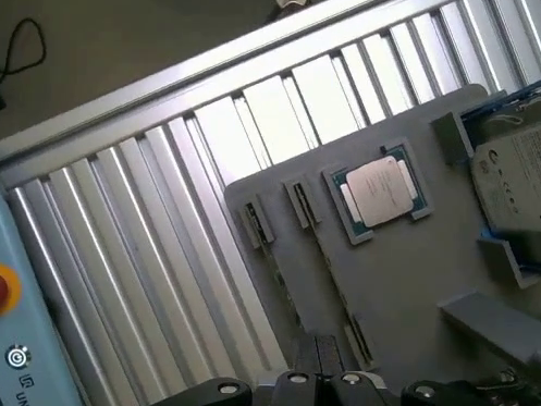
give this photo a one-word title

hardware

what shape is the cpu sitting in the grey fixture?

it's roughly square, with a flat metal lid on top.

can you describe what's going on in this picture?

a grey fixture holding computer parts, including a processor and what looks like a hard drive, sits on a ridged metal surface. black gripper parts show along the bottom edge, and there's a light blue panel with an orange-red button on the left.

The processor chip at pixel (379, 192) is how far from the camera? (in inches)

11.8

